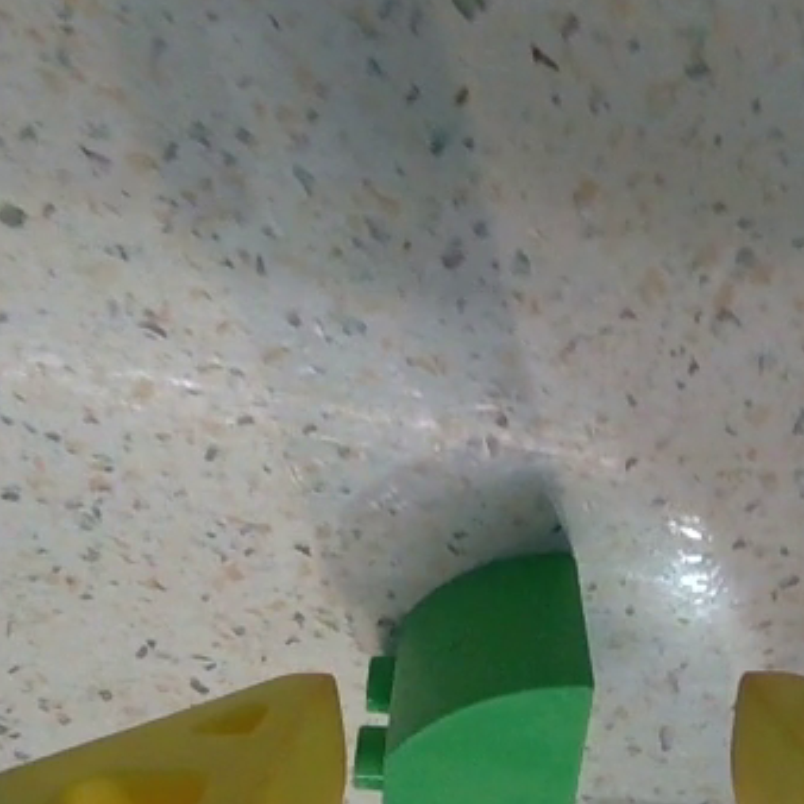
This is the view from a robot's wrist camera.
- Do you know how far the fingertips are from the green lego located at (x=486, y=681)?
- 42 mm
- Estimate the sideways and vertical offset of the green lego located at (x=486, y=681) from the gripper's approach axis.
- left: 7 mm / down: 26 mm
